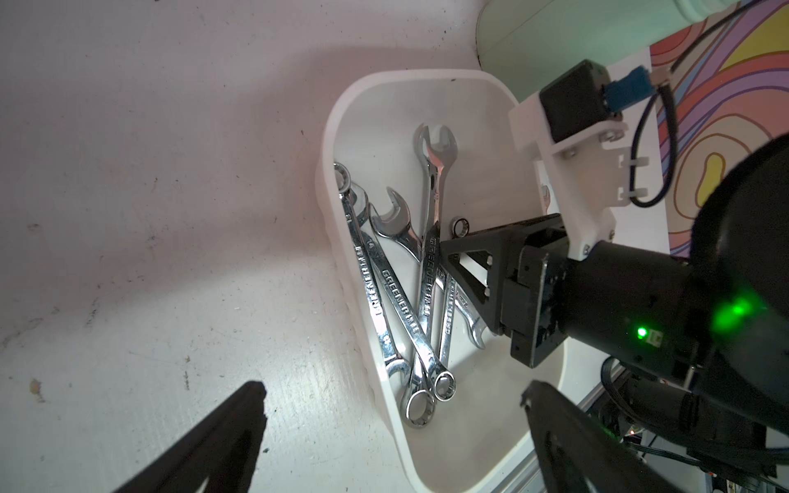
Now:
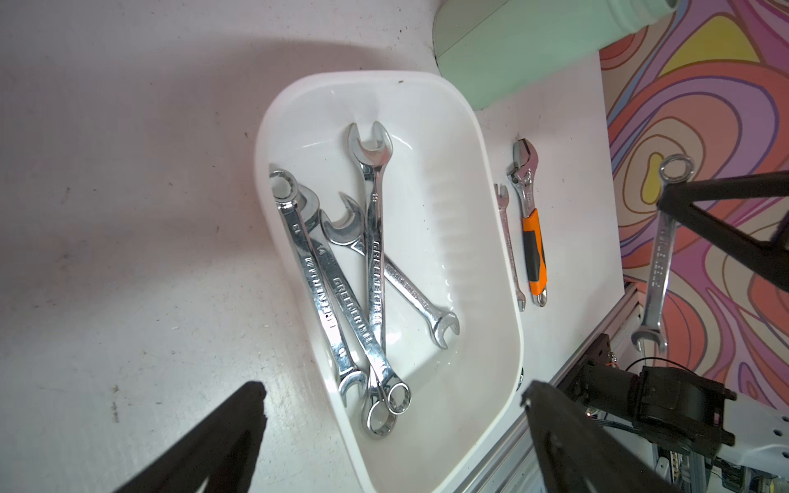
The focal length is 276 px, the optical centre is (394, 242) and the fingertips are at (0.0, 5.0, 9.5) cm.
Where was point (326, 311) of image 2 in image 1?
[373, 299]
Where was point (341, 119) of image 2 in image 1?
[393, 117]
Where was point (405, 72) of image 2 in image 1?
[457, 70]
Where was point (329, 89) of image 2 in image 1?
[387, 87]
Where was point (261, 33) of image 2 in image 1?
[318, 38]
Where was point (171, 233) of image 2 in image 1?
[237, 221]
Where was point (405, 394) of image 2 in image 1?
[450, 383]
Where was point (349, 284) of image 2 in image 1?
[396, 276]
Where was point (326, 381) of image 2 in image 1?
[376, 365]
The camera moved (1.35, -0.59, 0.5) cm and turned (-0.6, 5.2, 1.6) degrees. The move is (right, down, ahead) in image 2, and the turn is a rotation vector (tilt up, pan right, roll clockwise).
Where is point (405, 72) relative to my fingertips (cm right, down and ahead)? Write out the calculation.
Match in image 1: (457, 70)
Lens distortion: small
Without the rotation = (457, 70) rotated by (0.6, -5.2, -1.6) degrees = (427, 67)
Disparity in x = 427 - 405 = 22 px
Pixels from centre = 427 - 394 = 33 px
Depth = (focal length × move right - pixels from centre × move ahead) / disparity = (276 × 1.35 - 33 × 0.5) / 22 = (372.6 - 16.5) / 22 = 356.1 / 22 = 16.2 cm
Right of the camera ≈ 0.6 cm
Down from the camera ≈ -9.4 cm
From the fingertips = (right, down, depth) - fingertips = (0.6, -9.4, 16.2) - (0.0, 5.0, 9.5) = (0.6, -14.4, 6.7) cm
Is that point where the fingertips would close? no
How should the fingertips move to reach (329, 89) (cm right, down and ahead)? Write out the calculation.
Match in image 1: (387, 87)
Lens distortion: small
Without the rotation = (387, 87) rotated by (0.6, -5.2, -1.6) degrees = (357, 83)
Disparity in x = 357 - 329 = 28 px
Pixels from centre = 357 - 394 = -37 px
Depth = (focal length × move right - pixels from centre × move ahead) / disparity = (276 × 1.35 - (-37) × 0.5) / 28 = (372.6 - (-18.5)) / 28 = 391.1 / 28 = 14.0 cm
Right of the camera ≈ -3.3 cm
Down from the camera ≈ -7.3 cm
From the fingertips = (right, down, depth) - fingertips = (-3.3, -7.3, 14.0) - (0.0, 5.0, 9.5) = (-3.3, -12.3, 4.5) cm
Is that point where the fingertips would close? no
